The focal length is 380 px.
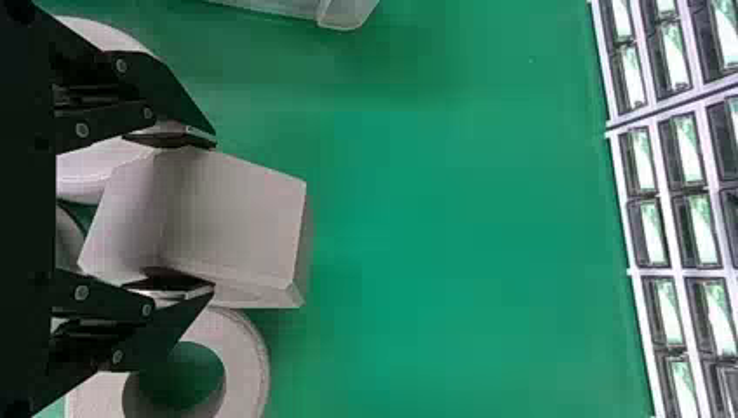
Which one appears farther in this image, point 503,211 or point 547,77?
point 547,77

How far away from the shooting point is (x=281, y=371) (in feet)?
0.88

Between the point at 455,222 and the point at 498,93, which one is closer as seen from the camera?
the point at 455,222

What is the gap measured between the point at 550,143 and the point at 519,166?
2.20 inches

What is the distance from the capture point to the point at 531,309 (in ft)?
1.19

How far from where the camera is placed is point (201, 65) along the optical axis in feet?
0.91

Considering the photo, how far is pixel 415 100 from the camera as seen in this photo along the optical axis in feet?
1.13

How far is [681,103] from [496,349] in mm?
308

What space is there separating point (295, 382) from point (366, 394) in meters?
0.06

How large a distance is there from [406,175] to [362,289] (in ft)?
0.35

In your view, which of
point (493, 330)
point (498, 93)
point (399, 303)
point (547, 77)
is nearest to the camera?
point (399, 303)

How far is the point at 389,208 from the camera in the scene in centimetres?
31.8

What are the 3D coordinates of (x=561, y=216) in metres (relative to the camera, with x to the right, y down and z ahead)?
(0.202, 0.005, 0.396)

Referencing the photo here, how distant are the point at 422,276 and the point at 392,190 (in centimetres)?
7.7

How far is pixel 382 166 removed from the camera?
1.055 feet

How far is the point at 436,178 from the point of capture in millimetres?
341

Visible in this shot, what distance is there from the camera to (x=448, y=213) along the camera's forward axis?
1.118 ft

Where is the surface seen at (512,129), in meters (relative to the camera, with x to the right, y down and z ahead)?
(0.146, -0.085, 0.387)

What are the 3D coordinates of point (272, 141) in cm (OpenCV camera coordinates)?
(-7.5, -5.4, 28.8)

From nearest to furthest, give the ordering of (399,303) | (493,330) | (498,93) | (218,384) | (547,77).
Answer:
(218,384)
(399,303)
(493,330)
(498,93)
(547,77)

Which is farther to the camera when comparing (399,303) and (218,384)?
(399,303)

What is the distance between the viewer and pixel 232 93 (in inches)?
11.09

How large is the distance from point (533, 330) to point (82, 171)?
376 millimetres
